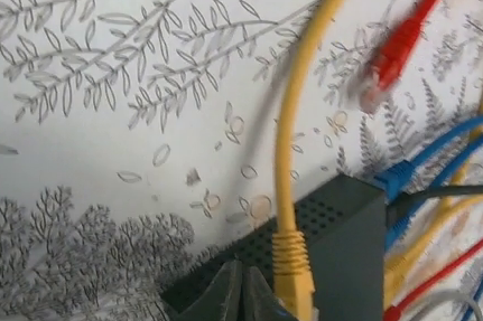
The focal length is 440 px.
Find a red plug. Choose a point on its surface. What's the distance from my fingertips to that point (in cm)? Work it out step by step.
Where the fingertips would meet: pixel (241, 274), depth ≈ 14.9 cm
Red plug: pixel (384, 71), depth ≈ 18.0 cm
Forward = object depth - fingertip depth = 18.0 - 14.9 = 3.1 cm
Right of the fingertips ≈ 5.9 cm
Down from the fingertips ≈ -8.0 cm
Straight-line distance = √(forward² + right² + down²) = √(3.1² + 5.9² + (-8.0)²) = 10.4 cm
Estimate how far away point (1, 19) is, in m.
0.098
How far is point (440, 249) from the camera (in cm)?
31.5
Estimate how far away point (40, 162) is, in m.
0.115
